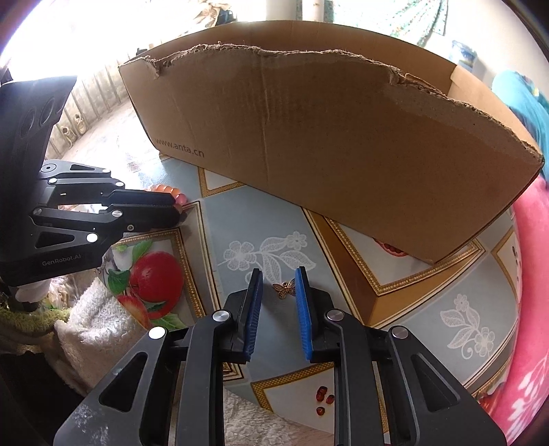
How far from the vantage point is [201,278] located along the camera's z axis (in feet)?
0.418

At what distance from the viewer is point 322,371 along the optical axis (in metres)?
0.095

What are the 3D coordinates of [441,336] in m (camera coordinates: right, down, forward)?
(0.108, 0.074, 0.096)

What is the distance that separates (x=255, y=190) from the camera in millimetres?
161

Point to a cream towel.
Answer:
(96,329)

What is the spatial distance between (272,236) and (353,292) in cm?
6.5

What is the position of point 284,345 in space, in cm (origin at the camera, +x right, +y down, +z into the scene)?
(0.3, 6.7, 10.5)

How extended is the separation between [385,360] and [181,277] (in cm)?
12.6

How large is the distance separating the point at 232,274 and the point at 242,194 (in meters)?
0.064

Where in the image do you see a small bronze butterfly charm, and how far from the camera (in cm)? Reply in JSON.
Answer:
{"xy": [285, 289], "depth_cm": 12.3}

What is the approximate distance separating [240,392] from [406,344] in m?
0.090

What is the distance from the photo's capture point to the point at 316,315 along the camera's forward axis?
0.083m

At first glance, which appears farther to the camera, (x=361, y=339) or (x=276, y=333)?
(x=276, y=333)

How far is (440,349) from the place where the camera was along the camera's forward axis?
91 mm

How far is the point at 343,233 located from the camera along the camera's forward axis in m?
0.141

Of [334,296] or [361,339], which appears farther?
[334,296]

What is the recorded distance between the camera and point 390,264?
12.7cm

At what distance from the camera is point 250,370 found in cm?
9.7

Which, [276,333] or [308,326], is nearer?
[308,326]
